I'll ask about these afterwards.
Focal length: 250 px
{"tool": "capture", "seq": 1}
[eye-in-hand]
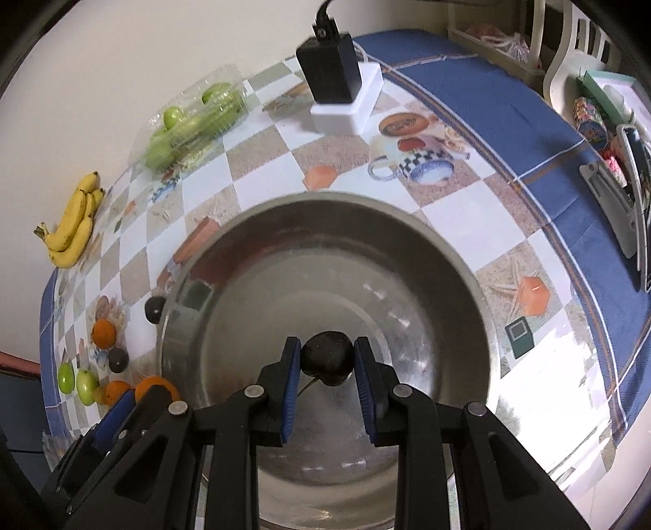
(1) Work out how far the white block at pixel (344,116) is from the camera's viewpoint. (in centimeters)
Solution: 19.3 centimeters
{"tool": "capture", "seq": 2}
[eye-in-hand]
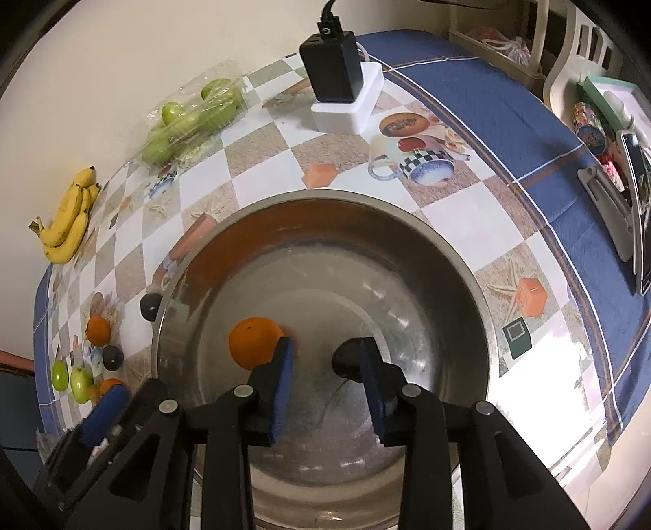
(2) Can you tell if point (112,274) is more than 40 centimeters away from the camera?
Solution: no
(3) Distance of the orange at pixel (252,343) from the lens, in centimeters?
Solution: 14.6 centimeters
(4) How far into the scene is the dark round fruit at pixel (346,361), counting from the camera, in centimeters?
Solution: 14.0 centimeters
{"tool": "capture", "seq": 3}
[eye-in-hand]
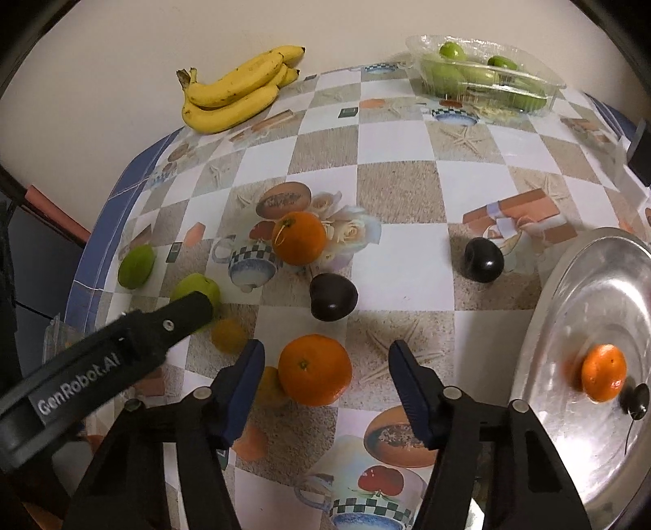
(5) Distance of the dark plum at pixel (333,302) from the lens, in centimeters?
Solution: 14.0 centimeters
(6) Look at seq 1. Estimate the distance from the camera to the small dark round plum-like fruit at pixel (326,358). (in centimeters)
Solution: 11.4 centimeters
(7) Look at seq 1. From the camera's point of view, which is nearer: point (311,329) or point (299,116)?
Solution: point (311,329)
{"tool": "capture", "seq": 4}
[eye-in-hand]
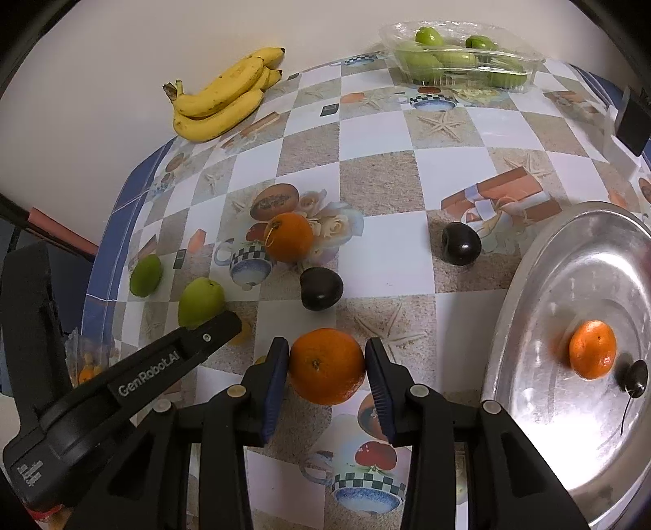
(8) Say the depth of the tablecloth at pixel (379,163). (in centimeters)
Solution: 19.2 centimeters
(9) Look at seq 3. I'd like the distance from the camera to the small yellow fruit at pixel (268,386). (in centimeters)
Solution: 13.1 centimeters
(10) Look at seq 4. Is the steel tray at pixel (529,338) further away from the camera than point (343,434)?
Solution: no
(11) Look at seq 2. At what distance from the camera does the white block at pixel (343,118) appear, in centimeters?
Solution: 19.5 centimeters
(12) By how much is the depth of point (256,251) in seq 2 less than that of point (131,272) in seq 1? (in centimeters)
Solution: 5.8 centimeters
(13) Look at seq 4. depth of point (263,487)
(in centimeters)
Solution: 14.4 centimeters
